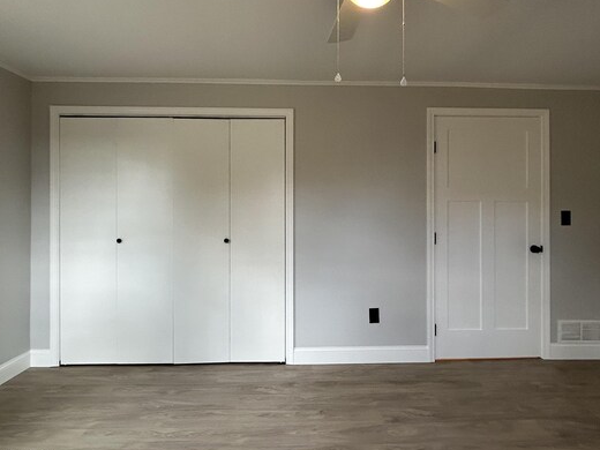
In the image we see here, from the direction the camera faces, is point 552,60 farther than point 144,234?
No

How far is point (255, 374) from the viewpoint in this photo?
2843 mm

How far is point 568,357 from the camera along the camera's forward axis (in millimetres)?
2994

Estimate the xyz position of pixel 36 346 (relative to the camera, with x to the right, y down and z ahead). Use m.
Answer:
(-2.00, 0.92, 3.02)

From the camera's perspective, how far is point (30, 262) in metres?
2.98

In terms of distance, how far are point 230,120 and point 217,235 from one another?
90cm

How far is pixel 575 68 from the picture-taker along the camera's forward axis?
8.30 feet

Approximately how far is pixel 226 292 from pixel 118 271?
0.84 meters

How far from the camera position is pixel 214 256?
2.98 meters

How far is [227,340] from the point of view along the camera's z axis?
9.88 ft

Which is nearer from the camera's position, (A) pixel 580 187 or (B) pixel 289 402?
(B) pixel 289 402

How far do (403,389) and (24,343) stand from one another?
278 cm

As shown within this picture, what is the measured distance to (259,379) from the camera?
2768mm

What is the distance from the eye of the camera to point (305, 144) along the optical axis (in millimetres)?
2935

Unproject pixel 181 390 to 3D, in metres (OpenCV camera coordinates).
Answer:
(-0.79, 1.10, 2.62)

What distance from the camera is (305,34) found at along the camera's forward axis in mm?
2085

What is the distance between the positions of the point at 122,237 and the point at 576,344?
144 inches

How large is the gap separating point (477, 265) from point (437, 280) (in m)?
0.34

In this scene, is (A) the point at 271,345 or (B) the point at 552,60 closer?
(B) the point at 552,60

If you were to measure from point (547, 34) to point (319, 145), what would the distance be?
5.24ft

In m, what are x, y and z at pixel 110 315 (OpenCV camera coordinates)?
(-1.45, 0.69, 3.00)
